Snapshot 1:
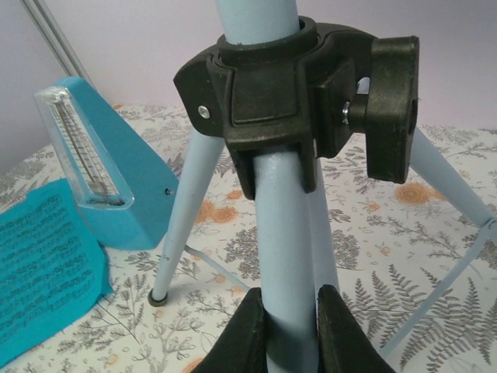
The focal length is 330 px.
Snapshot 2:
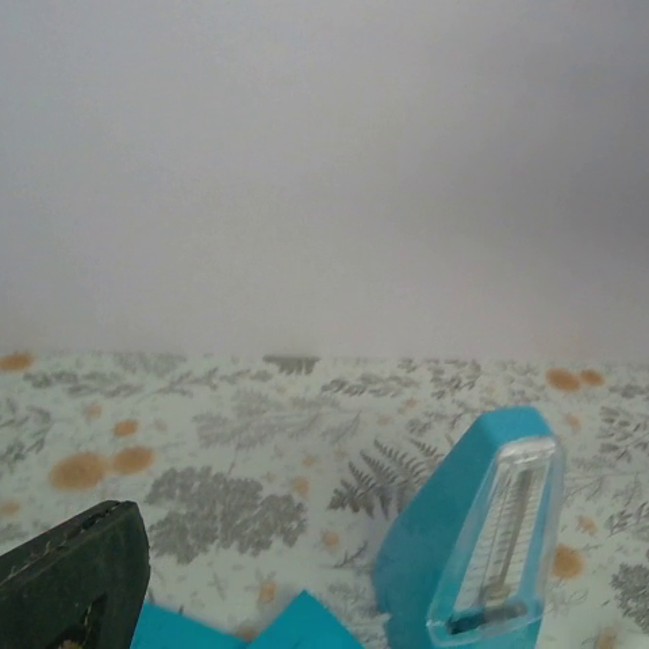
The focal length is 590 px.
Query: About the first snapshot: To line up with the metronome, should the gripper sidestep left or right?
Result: left
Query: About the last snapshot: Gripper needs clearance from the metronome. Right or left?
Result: left
